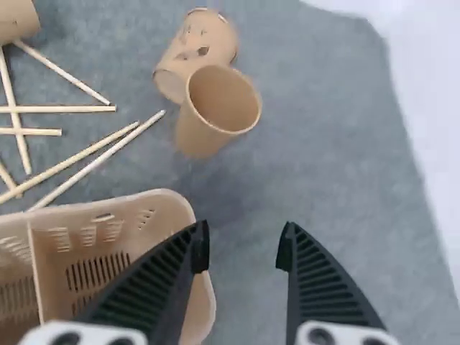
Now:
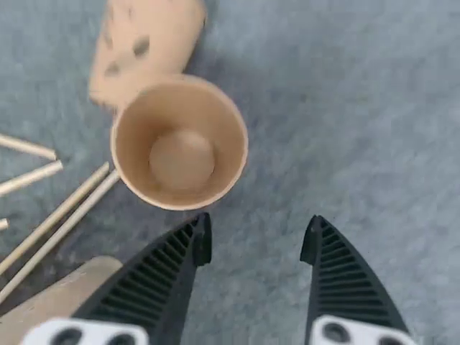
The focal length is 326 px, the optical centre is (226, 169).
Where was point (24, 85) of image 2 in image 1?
[100, 55]
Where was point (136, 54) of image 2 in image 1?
[199, 53]
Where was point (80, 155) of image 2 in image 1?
[127, 110]
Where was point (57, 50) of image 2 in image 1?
[130, 44]
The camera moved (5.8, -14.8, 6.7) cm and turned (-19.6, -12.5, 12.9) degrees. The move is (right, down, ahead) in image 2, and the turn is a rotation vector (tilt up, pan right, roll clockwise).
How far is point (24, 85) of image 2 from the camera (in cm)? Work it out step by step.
Same point in image 1: (100, 55)
Lens distortion: small
With the camera's turn undone = (100, 55) rotated by (19.6, 12.5, -12.9) degrees = (124, -48)
Shift in y = -48 - 85 = -133 px
Pixels from centre = -48 - 169 = -217 px
Depth = (focal length * move down - pixels from centre * move ahead) / shift = (326 * (-14.8) - (-217) * 6.7) / (-133) = (-4824.8 - (-1453.9)) / (-133) = -3370.9 / (-133) = 25.3 cm
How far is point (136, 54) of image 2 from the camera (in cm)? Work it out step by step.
Same point in image 1: (199, 53)
Lens distortion: small
With the camera's turn undone = (199, 53) rotated by (19.6, 12.5, -12.9) degrees = (227, -92)
Shift in y = -92 - 54 = -146 px
Pixels from centre = -92 - 169 = -261 px
Depth = (focal length * move down - pixels from centre * move ahead) / shift = (326 * (-14.8) - (-261) * 6.7) / (-146) = (-4824.8 - (-1748.7)) / (-146) = -3076.1 / (-146) = 21.1 cm
